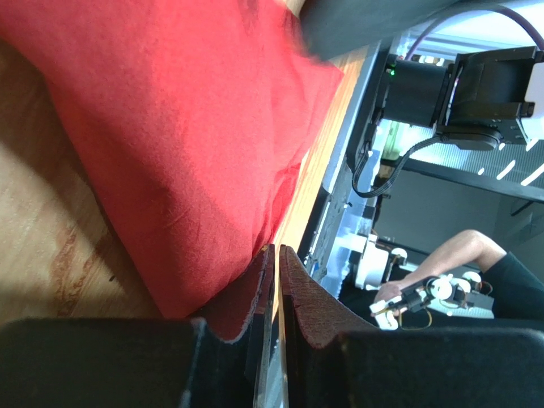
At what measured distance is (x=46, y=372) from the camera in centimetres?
3.1

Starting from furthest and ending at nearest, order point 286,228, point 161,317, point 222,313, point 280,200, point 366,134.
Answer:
point 366,134 > point 286,228 > point 280,200 > point 161,317 > point 222,313

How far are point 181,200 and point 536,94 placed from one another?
338 mm

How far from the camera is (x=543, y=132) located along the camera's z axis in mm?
313

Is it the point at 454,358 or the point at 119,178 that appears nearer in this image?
the point at 454,358

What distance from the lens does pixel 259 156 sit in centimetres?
10.9

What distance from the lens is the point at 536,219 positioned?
3285mm

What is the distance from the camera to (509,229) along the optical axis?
345.2 centimetres

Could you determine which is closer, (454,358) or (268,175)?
(454,358)

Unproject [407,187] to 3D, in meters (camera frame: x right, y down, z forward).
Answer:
(1.582, -0.194, 4.267)

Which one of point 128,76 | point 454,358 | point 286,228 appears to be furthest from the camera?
point 286,228

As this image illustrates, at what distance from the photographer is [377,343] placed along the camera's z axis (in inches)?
1.25

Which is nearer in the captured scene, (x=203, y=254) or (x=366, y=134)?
(x=203, y=254)

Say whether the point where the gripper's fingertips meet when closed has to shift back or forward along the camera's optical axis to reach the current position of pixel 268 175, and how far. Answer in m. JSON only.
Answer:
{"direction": "back", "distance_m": 0.026}

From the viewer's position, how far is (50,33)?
4.5 cm

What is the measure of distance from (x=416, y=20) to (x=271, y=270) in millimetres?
80

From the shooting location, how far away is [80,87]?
0.052 m

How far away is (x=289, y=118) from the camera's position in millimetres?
128

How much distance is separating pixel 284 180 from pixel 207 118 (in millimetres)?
76

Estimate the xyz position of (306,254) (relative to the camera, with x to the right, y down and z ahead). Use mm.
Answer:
(28, 42, 305)

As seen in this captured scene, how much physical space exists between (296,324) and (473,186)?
4379 mm

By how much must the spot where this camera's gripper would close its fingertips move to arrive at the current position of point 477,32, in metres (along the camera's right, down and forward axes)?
(0.340, -0.305, 0.453)

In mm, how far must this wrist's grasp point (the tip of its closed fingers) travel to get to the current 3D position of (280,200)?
22

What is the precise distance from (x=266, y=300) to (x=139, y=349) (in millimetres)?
66

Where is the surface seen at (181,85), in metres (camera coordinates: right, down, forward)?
(-0.017, -0.022, 0.068)

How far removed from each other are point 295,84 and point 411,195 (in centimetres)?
436.6

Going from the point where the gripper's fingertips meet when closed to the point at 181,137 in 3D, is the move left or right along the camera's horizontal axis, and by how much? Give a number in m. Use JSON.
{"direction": "left", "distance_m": 0.019}
